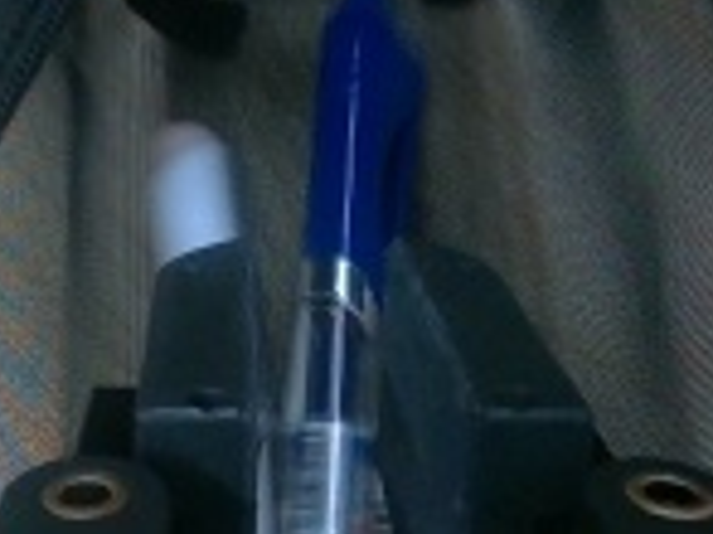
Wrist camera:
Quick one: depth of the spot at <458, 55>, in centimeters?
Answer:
17.5 centimeters
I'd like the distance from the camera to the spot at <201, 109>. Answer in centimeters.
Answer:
17.1 centimeters
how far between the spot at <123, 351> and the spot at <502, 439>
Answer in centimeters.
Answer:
9.6 centimeters
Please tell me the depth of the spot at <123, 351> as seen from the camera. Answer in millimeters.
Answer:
160 millimeters
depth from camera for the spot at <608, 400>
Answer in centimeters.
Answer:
15.7 centimeters
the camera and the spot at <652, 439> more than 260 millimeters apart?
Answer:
no
